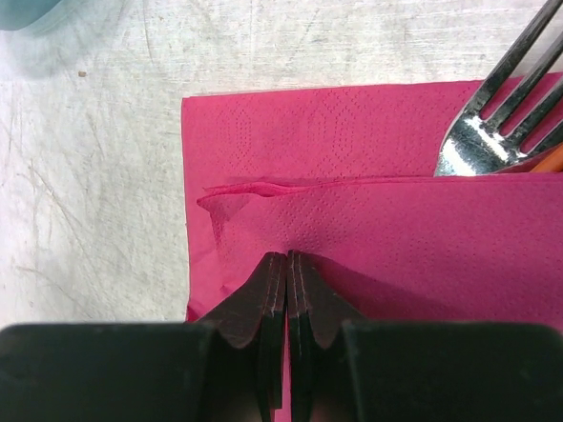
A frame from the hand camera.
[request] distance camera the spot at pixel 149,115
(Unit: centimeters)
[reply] ~20.8 cm
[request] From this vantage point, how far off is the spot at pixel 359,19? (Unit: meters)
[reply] ~0.127 m
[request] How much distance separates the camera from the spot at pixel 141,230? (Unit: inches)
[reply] ~8.8 in
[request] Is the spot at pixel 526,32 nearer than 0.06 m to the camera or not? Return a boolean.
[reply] False
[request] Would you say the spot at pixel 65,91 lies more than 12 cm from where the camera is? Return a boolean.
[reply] True
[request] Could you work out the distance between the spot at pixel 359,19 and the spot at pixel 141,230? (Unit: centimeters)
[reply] ~16.6 cm
